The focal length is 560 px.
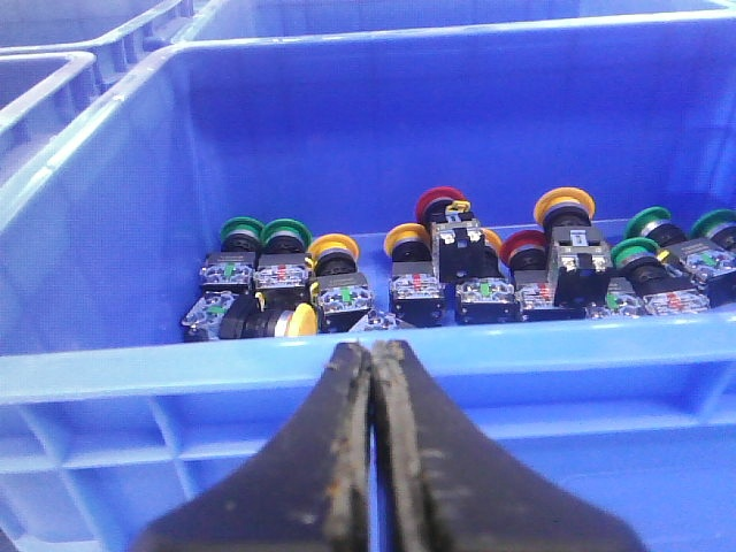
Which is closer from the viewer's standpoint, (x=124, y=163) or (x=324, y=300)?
(x=124, y=163)

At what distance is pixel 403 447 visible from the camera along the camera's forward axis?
0.255ft

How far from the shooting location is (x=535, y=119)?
42.2cm

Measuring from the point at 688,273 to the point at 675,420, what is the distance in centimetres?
26.2

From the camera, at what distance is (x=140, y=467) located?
0.15 m

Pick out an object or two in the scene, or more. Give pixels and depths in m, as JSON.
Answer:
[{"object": "red button", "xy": [443, 207], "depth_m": 0.399}]

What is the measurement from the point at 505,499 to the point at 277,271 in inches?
12.90

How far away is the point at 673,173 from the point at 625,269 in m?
0.13

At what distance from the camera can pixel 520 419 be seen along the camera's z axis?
148mm

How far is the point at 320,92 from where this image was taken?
403 millimetres

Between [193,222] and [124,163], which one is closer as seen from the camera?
[124,163]

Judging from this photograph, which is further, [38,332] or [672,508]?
[38,332]

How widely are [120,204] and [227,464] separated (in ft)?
0.57

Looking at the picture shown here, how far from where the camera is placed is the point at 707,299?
344 mm

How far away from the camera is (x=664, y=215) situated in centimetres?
41.6

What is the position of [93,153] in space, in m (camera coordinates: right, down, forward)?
(-0.125, -0.044, 0.259)

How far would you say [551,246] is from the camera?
0.36m

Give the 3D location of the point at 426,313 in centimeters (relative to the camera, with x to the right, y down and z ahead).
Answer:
(3.7, 4.1, 36.8)
